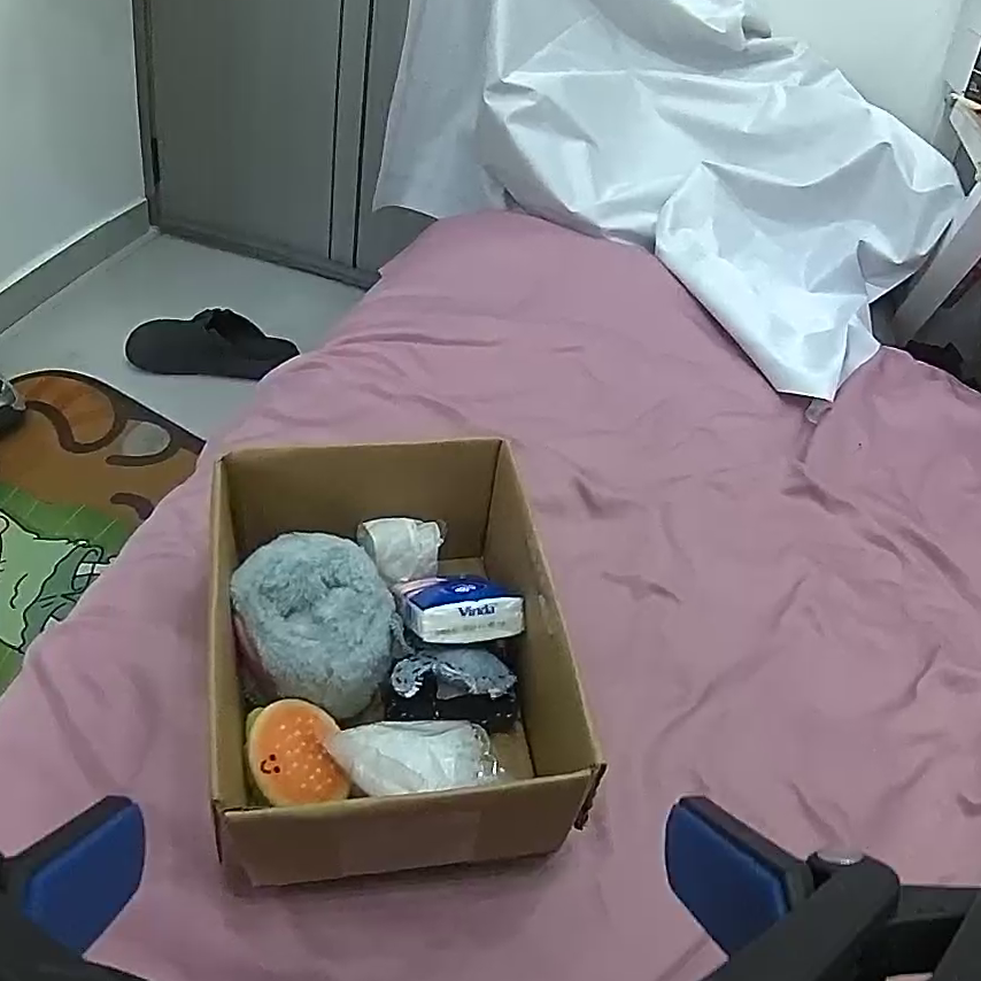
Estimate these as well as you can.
Operator: To reach the orange round plush, which way would the blue-white tissue pack need to slide across the image, right or left?
Robot: Left.
Operator: Which horizontal direction does the white wad take toward the slipper in this image, right or left?
Robot: Left.
Operator: Against the cardboard box @ (x=557, y=630), is the white wad positioned right or left in this shot?
Robot: Left.
